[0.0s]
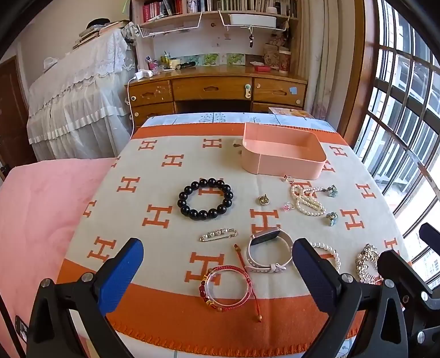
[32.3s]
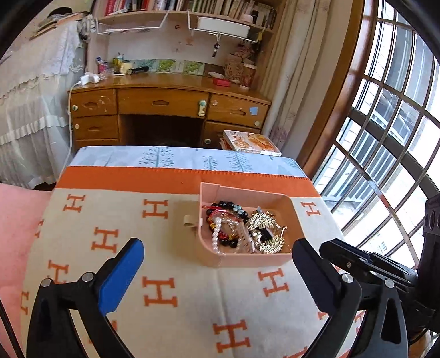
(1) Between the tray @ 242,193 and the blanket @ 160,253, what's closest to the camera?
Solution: blanket
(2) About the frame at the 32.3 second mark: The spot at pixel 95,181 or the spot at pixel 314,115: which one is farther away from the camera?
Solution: spot at pixel 314,115
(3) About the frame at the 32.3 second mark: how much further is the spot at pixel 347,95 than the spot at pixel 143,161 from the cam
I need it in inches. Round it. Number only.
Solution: 8
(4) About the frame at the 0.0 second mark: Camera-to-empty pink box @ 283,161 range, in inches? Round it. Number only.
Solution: 12
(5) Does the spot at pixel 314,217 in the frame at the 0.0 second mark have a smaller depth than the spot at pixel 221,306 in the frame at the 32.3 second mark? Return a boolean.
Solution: false
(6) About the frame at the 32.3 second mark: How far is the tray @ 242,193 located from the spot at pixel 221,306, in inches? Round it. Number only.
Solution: 8
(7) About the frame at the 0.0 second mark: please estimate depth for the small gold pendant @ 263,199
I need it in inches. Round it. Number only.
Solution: 12
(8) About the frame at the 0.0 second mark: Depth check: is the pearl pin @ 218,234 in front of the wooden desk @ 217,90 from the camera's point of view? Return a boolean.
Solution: true
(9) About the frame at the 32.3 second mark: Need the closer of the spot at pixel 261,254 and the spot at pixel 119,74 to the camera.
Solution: spot at pixel 261,254
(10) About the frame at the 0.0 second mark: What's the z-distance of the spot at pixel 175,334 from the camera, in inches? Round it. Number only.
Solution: 6
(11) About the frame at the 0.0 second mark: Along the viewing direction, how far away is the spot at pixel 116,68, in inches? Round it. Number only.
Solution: 36
